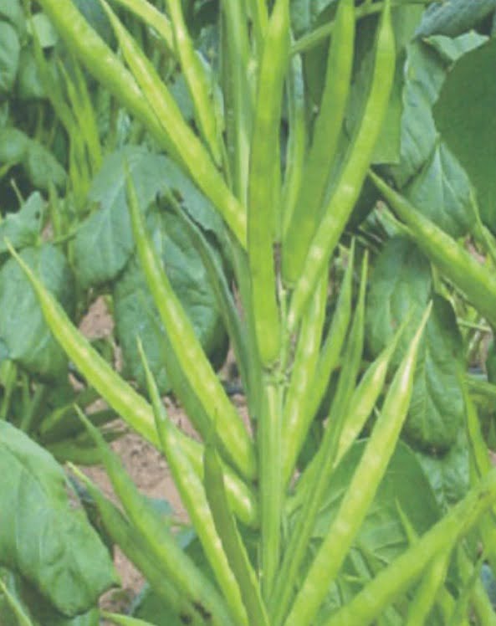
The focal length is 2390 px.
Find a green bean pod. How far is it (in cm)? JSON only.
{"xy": [190, 350], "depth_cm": 72.5}
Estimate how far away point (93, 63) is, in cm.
74.1
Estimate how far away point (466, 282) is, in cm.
80.2
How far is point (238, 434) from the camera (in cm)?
72.7
